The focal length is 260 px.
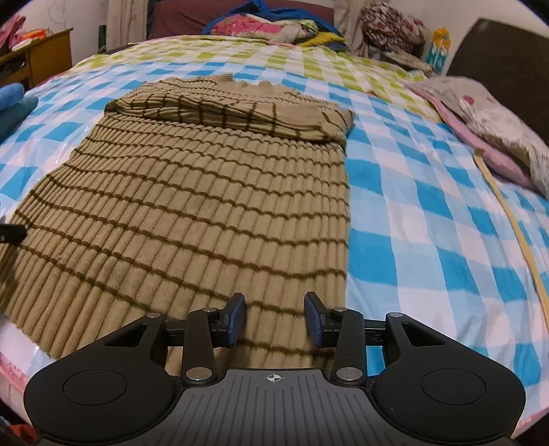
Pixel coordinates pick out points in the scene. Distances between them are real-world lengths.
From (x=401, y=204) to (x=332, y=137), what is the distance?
0.371 feet

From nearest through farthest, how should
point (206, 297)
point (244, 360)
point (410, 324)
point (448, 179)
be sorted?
point (410, 324) → point (244, 360) → point (206, 297) → point (448, 179)

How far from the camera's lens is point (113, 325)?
13.3 centimetres

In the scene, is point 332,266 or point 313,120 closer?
point 332,266

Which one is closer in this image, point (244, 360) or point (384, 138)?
point (244, 360)

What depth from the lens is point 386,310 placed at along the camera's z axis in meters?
0.181

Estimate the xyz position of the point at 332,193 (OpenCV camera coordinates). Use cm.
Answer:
(5.4, -4.2, 23.6)

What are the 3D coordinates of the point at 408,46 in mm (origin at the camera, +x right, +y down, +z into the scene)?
(995, -1434, 1325)

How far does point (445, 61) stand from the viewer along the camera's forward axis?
3.808ft

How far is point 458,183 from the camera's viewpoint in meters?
0.342

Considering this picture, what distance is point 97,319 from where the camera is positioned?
0.434 feet

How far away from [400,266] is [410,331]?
15.1 centimetres

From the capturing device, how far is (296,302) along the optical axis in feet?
0.557

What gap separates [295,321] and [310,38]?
188.9 cm

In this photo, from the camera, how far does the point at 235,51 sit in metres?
0.699

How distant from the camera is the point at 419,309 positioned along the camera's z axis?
182mm

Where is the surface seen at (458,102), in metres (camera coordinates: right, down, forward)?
(0.570, -0.420, 0.562)

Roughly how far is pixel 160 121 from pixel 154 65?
1.485ft

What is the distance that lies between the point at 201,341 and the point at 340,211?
172mm

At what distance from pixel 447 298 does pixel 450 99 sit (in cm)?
76.2

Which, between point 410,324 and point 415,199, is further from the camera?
point 415,199

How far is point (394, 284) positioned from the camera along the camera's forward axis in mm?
199

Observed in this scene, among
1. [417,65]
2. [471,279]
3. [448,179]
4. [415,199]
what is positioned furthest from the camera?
[417,65]
